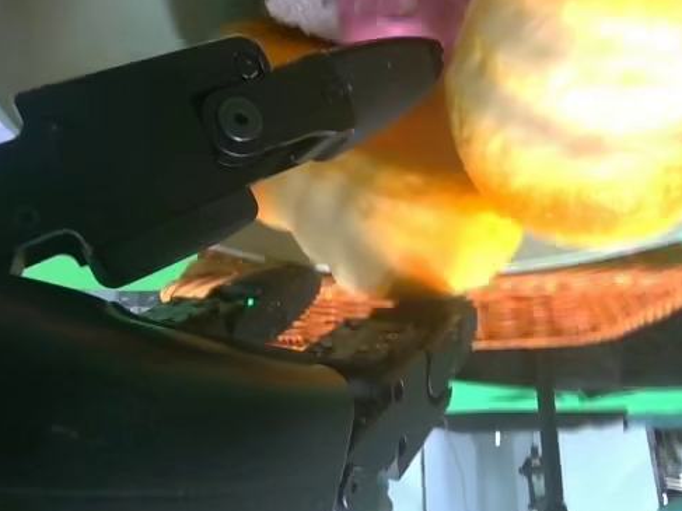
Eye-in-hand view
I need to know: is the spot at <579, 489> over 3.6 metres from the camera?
No

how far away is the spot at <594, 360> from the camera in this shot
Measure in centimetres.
76.5 centimetres

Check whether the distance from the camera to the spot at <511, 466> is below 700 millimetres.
No

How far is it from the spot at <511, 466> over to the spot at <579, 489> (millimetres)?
338 millimetres

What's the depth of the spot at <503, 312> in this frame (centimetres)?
40.9 centimetres

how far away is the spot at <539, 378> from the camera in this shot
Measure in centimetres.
75.2 centimetres

